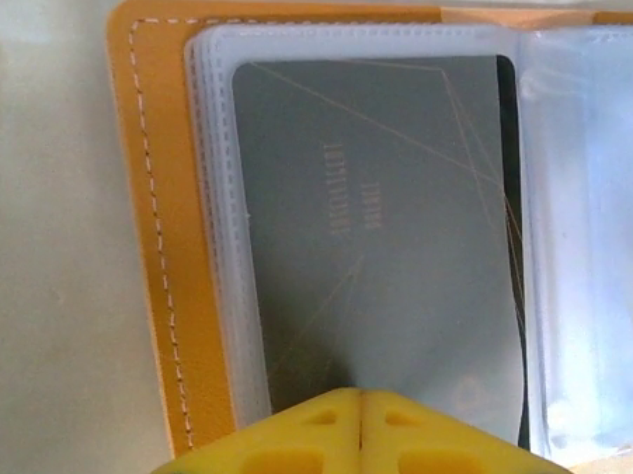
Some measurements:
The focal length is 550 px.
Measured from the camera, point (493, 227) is 10.1 centimeters away.
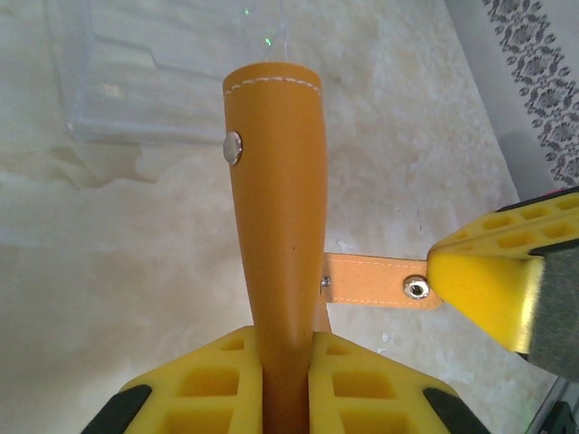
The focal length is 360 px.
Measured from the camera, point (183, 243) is 17.8 centimeters away.
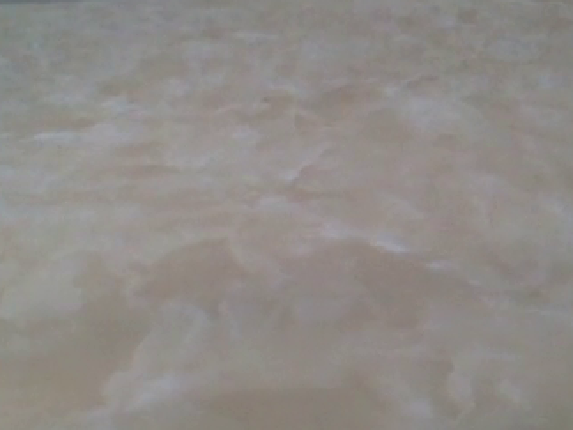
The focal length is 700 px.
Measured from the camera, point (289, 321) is 23.1 centimeters away.
